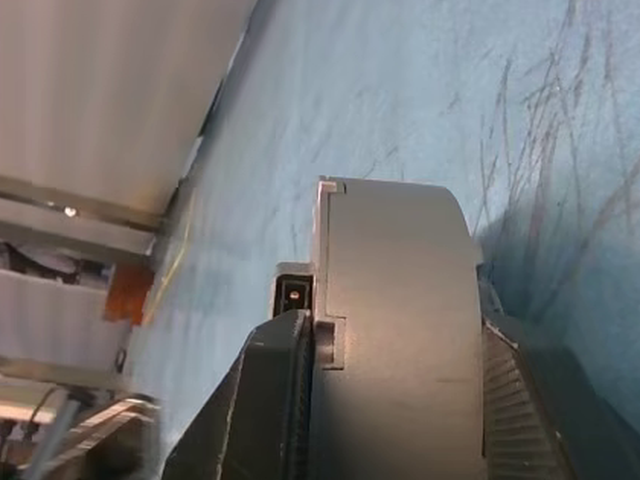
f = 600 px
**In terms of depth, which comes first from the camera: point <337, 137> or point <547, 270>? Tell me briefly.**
Looks like point <547, 270>.

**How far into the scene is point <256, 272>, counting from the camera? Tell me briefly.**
About 38.6 cm from the camera.

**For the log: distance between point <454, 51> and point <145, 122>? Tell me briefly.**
Approximately 72.7 cm.

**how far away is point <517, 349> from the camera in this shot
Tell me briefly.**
7.9 cm or so.

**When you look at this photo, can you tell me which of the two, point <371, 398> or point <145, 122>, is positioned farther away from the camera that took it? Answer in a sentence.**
I think point <145, 122>.

